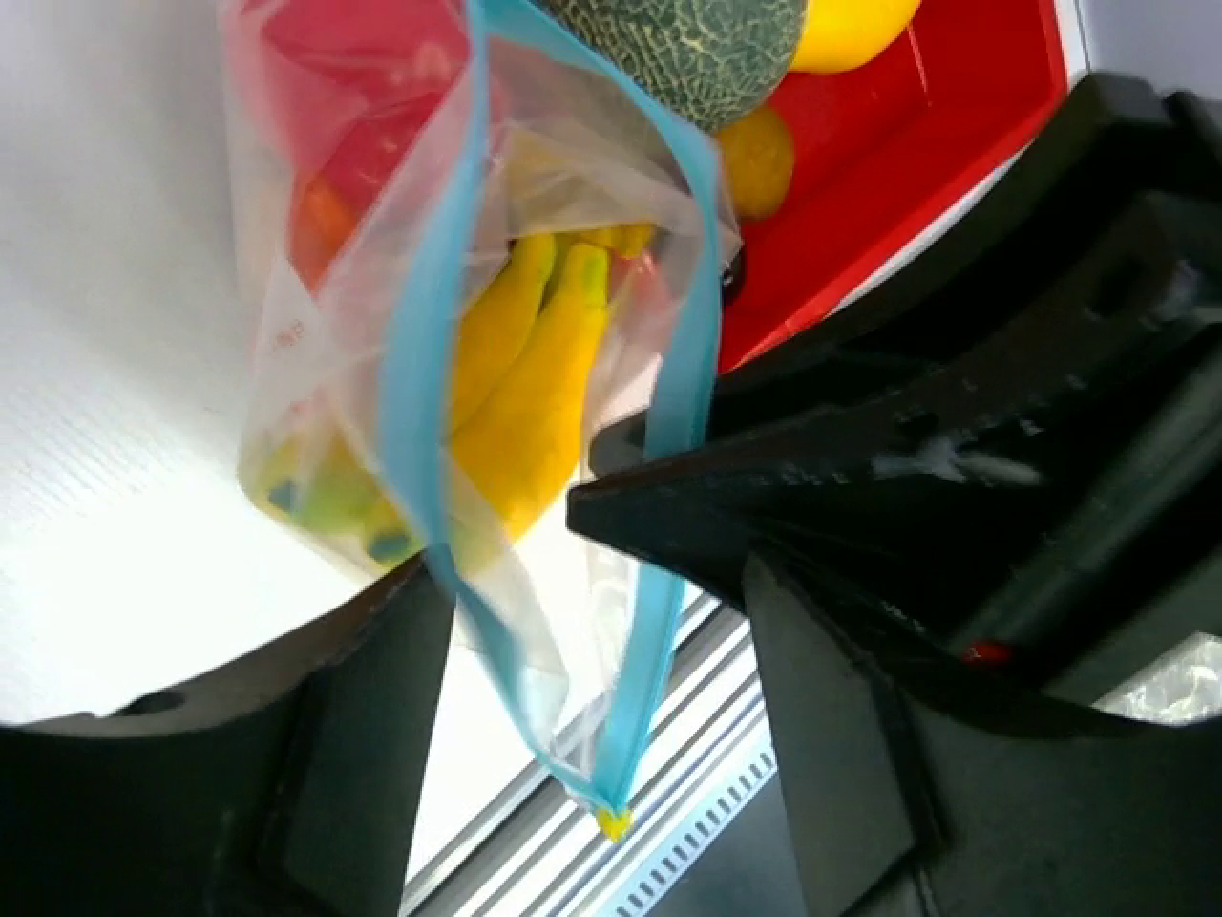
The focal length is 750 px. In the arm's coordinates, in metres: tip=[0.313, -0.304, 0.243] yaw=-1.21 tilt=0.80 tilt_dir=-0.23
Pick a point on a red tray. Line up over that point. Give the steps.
Red tray: at (898, 134)
Spot straight below the gripper: (578, 545)
Gap right in the image ≈ 0.317 m
Gap up in the image ≈ 0.150 m
Image right, in the arm's axes = (cos(yaw), sin(yaw)) = (cos(-1.21), sin(-1.21)) = (0.353, -0.936)
Image up, in the arm's axes = (-sin(yaw), cos(yaw)) = (0.936, 0.353)
Move = gap right · image right + gap up · image up = 0.317 · (0.353, -0.936) + 0.150 · (0.936, 0.353) = (0.252, -0.244) m
Target = tip + move = (0.313, -0.304) + (0.252, -0.244) = (0.565, -0.548) m
Length of the move = √(0.252² + (-0.244)²) = 0.351 m
Lined up before the move (within 0.02 m)? 0.351 ≥ 0.02, so no
